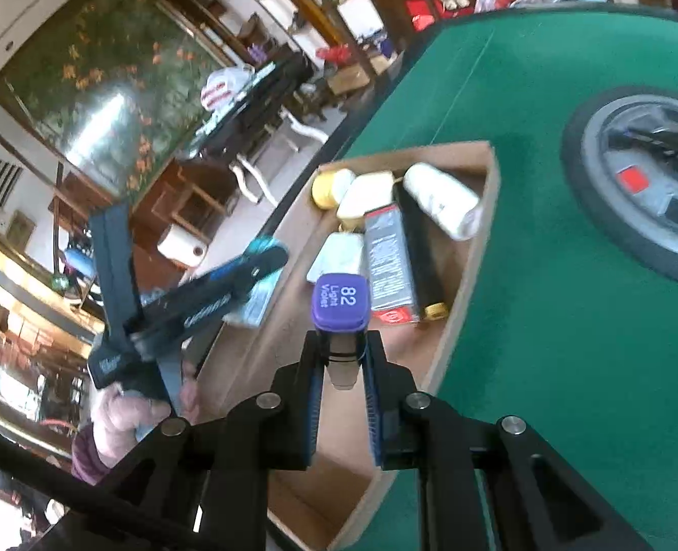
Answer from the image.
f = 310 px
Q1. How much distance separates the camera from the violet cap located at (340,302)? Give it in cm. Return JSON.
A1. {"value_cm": 10.7}

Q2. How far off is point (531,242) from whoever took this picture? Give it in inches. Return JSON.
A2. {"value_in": 6.9}

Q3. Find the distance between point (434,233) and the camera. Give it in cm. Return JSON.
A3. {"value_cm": 21.8}

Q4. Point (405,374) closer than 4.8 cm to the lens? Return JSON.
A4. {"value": false}

